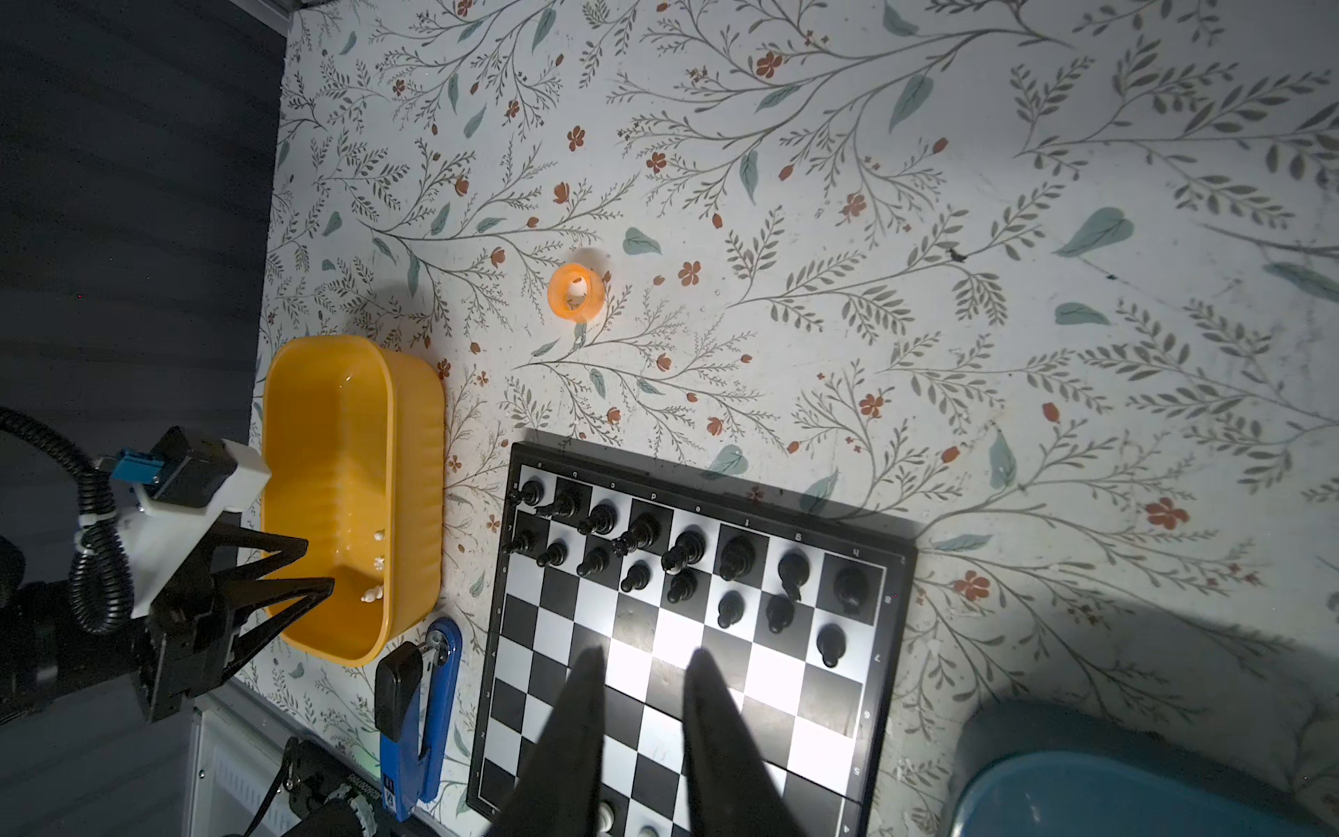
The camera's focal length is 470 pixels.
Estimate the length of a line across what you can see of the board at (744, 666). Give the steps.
True size ≈ 28.4 cm
Edge pixels: (489, 628), (891, 688)
Size in the image = √((891 − 489)² + (688 − 628)²) = 406 px
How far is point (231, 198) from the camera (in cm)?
53.7
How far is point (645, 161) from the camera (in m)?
0.340
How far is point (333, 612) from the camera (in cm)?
42.6
